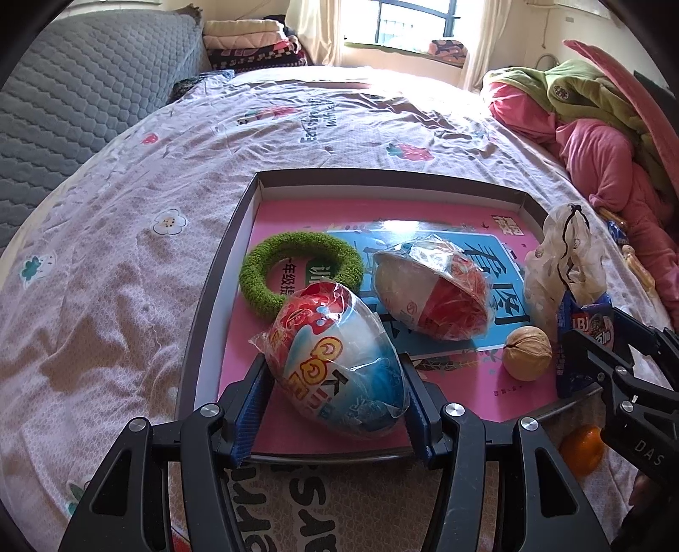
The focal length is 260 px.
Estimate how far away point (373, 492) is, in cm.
9.6
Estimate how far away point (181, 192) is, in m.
0.227
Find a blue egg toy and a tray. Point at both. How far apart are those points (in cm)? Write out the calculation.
Blue egg toy: at (340, 360), depth ~ 8.5 cm
Tray: at (221, 271), depth ~ 15.1 cm
Offset in the image plane ~ 8.0 cm
Depth offset = 15.1 - 8.5 = 6.6 cm
Straight-line distance = sqrt(offset in the image plane**2 + depth offset**2) = sqrt(8.0**2 + 6.6**2) = 10.4 cm
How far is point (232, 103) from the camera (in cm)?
44.7
